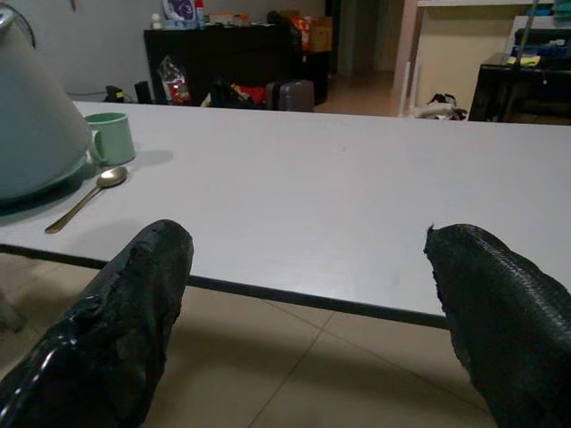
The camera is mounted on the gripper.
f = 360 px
The camera is separated from the point at (44, 183) by 47.6 centimetres.
The point at (547, 397) lies at roughly 6.1 centimetres from the camera.
In this image, the depth of the point at (82, 202) is roughly 50.3 centimetres.
The distance of the point at (298, 226) from the point at (82, 202) is about 30.5 centimetres.
Of the point at (53, 187) and the point at (298, 226), the one with the larger depth is the point at (53, 187).
From the look of it, the point at (78, 235) is 44.8 centimetres from the camera.
The range from the camera to the point at (377, 260) is 38.3 centimetres.
Going straight from the point at (78, 235) to the point at (53, 187) covers 16.7 centimetres.
